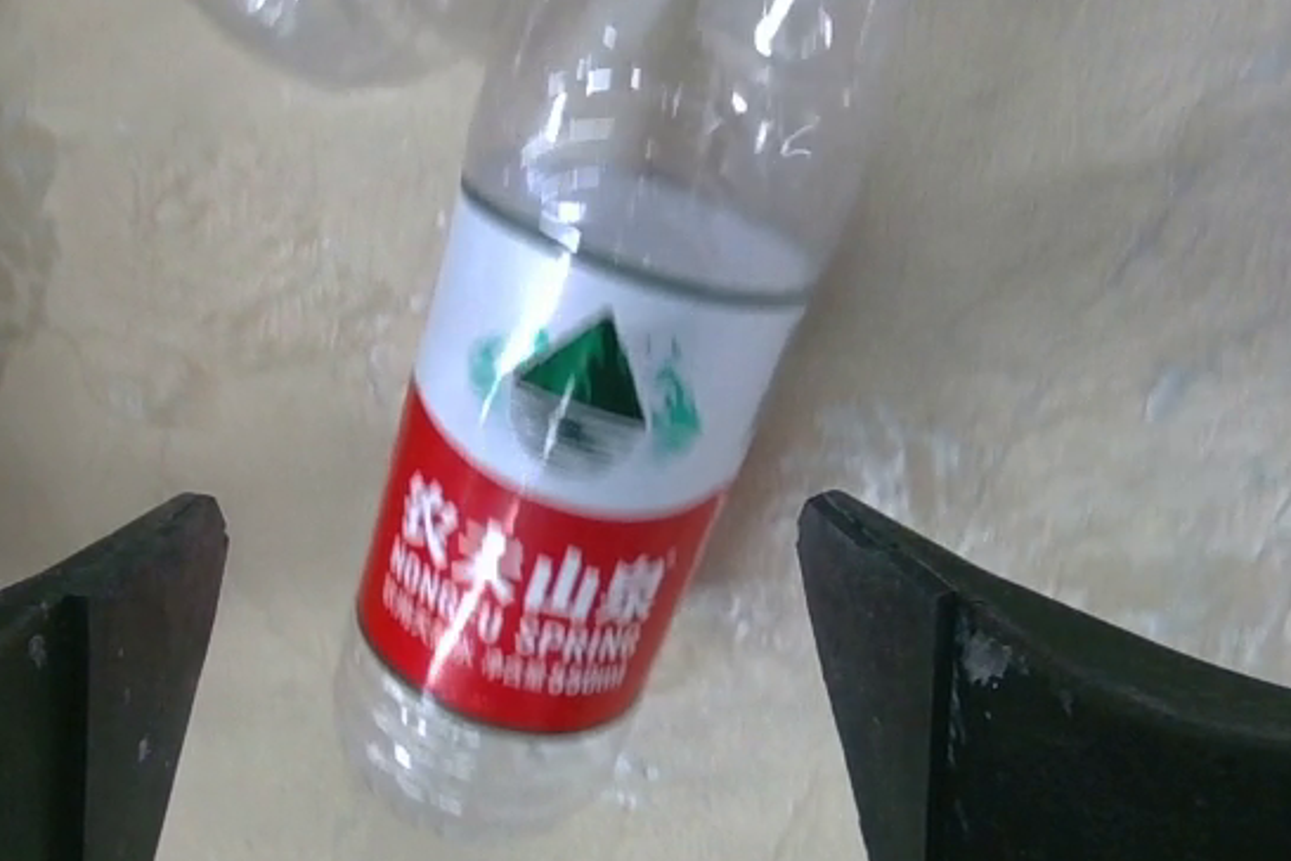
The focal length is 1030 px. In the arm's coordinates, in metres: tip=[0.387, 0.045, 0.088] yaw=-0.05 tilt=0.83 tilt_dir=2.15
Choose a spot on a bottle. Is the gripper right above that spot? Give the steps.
Bottle: at (615, 460)
Spot straight below the gripper: (549, 490)
Offset right in the picture ≈ 0.009 m
Offset up in the picture ≈ 0.005 m
Picture right, in the arm's axes = (cos(yaw), sin(yaw)) = (cos(-0.05), sin(-0.05)) = (0.999, -0.050)
Picture up, in the arm's axes = (-sin(yaw), cos(yaw)) = (0.050, 0.999)
Move = offset right · picture right + offset up · picture up = 0.009 · (0.999, -0.050) + 0.005 · (0.050, 0.999) = (0.009, 0.005) m
Target = tip + move = (0.387, 0.045) + (0.009, 0.005) = (0.396, 0.050) m
Length of the move = √(0.009² + 0.005²) = 0.010 m
Lined up (within 0.02 m)? 0.010 < 0.02, so yes
